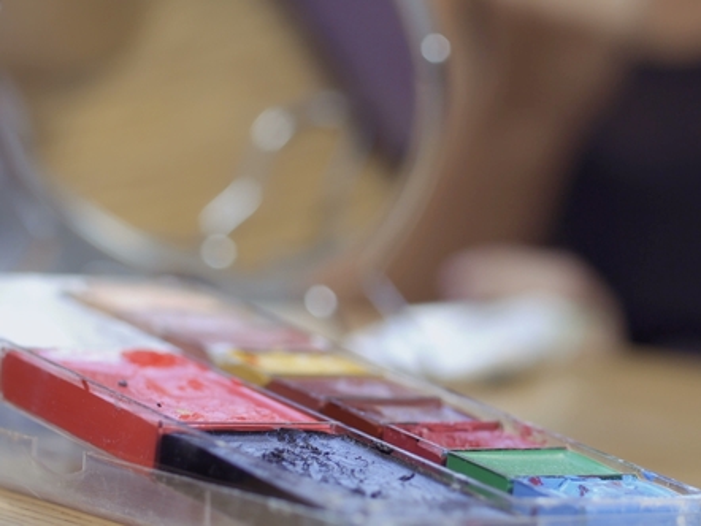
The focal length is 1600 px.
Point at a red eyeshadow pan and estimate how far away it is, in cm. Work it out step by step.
Pixel: (457, 439)
Endpoints: (384, 438), (546, 441)
Apparent size = √((546 − 384)² + (441 − 438)²) = 162 px
Actual size ≈ 2.7 cm
Depth = focal length × actual size / apparent size = 1600 × 2.7 / 162 = 26.7 cm
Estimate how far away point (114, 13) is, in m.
0.352
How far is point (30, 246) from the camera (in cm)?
36.8
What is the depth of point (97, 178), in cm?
36.9
